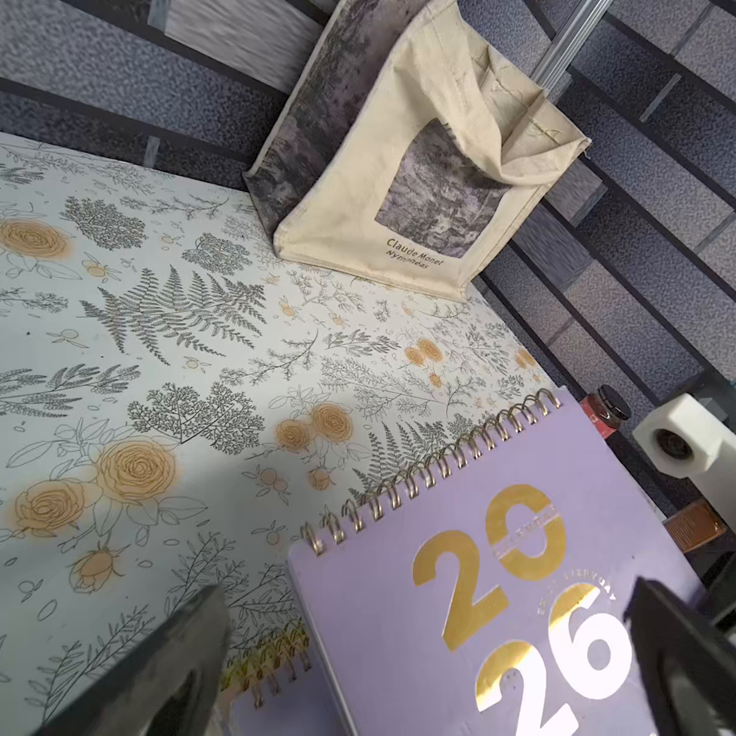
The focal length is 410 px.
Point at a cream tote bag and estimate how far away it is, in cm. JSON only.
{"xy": [459, 146], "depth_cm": 46.7}
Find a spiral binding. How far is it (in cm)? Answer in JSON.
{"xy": [524, 410], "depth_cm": 20.1}
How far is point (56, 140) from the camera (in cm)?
40.5
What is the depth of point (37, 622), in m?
0.18
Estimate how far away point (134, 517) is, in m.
0.23
